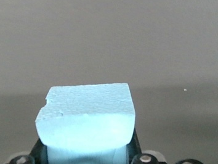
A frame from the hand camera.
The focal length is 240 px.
what is distance of the spot at pixel x=170, y=58 to the camera
Use centimetres. Answer in a sentence.

Looking through the camera, the spot at pixel x=170, y=58 is about 35.5 cm away.

Depth of the light blue block at pixel x=89, y=116 from the viewer in centimetres? Answer in a sentence.

Seen from the camera, the light blue block at pixel x=89, y=116 lies at a depth of 12.7 cm.

From the camera's point of view, is the spot at pixel x=74, y=78 or the spot at pixel x=69, y=122 farther away? Answer in a sentence.

Looking at the spot at pixel x=69, y=122 and the spot at pixel x=74, y=78, the one further back is the spot at pixel x=74, y=78.

From the camera, how far is the spot at pixel x=56, y=102 in centimetres? Answer in a sentence.

Measured from the camera, the spot at pixel x=56, y=102 is 14.3 cm away.

From the camera, how far is the spot at pixel x=110, y=37 in centimetres? Answer in a sentence.

Seen from the camera, the spot at pixel x=110, y=37 lies at a depth of 34.7 cm.

What depth would a depth sensor at the camera report for the spot at pixel x=206, y=64 in centimetres? Answer in a sentence.

The z-distance from the camera to the spot at pixel x=206, y=64 is 35.7 cm.

